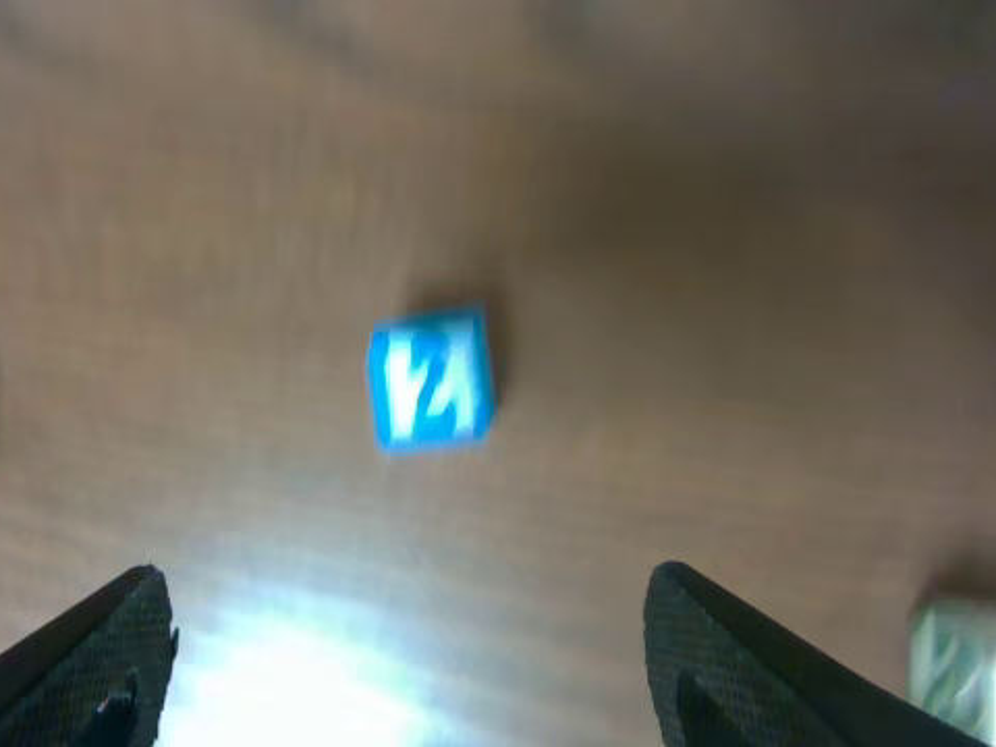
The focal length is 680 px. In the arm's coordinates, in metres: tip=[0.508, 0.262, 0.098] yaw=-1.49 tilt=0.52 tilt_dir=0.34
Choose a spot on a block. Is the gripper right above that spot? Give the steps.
Block: at (428, 360)
Going straight down, the gripper lands at: (454, 515)
Gap right in the image ≈ -0.005 m
Gap up in the image ≈ 0.044 m
Image right, in the arm's axes = (cos(yaw), sin(yaw)) = (cos(-1.49), sin(-1.49)) = (0.081, -0.997)
Image up, in the arm's axes = (-sin(yaw), cos(yaw)) = (0.997, 0.081)
Move = gap right × image right + gap up × image up = -0.005 × (0.081, -0.997) + 0.044 × (0.997, 0.081) = (0.043, 0.009) m
New position = tip + move = (0.508, 0.262) + (0.043, 0.009) = (0.551, 0.271) m
Length of the move = √(0.043² + 0.009²) = 0.044 m
Lined up (within 0.02 m)? 0.044 ≥ 0.02, so no
